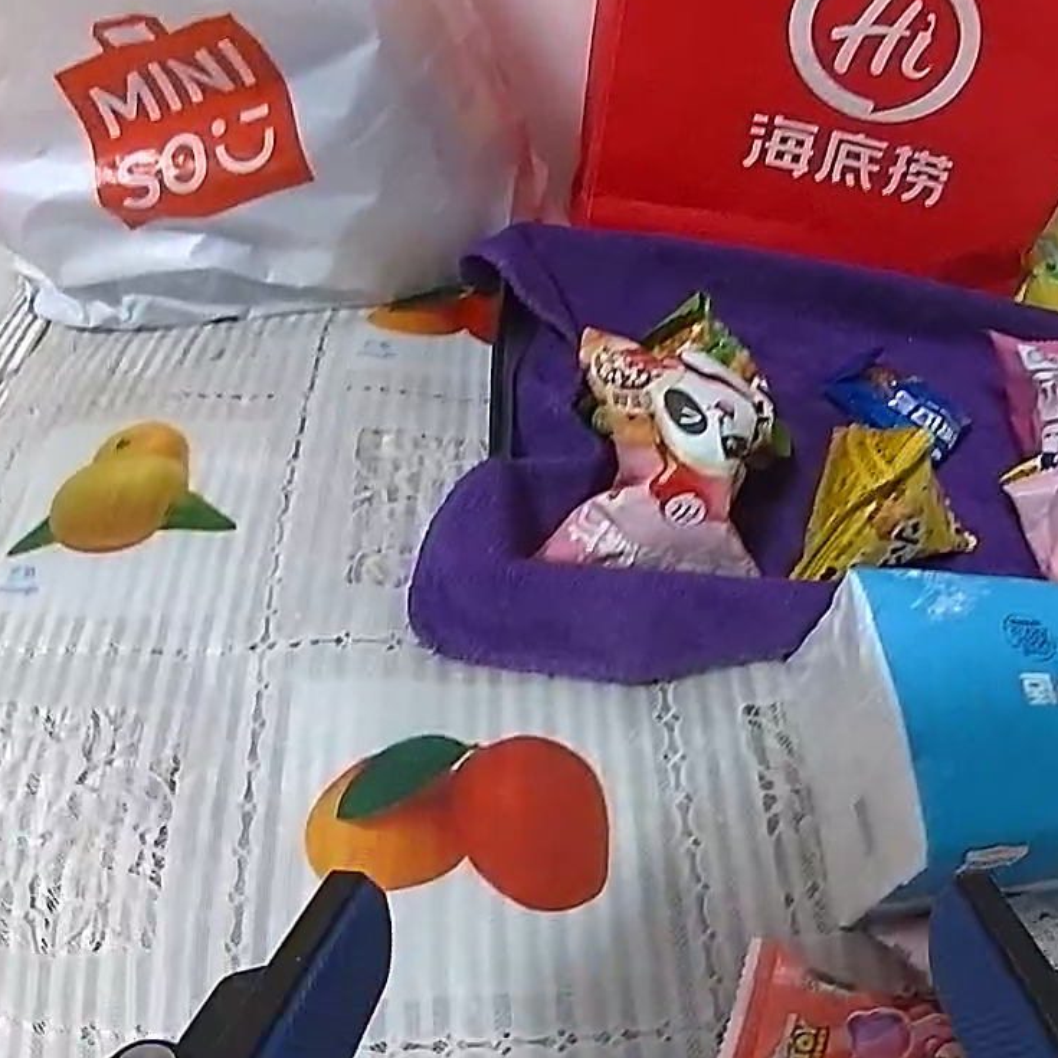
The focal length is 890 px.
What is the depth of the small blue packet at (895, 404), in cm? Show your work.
Real size ≈ 5.6 cm
Opposite edges: (844, 374), (958, 442)
Size in the image = √((958 - 844)² + (442 - 374)²) = 133 px
Depth = focal length × real size / size in the image = 890 × 5.6 / 133 = 37.5 cm
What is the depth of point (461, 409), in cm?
33.2
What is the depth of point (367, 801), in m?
0.231
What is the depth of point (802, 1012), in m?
0.205
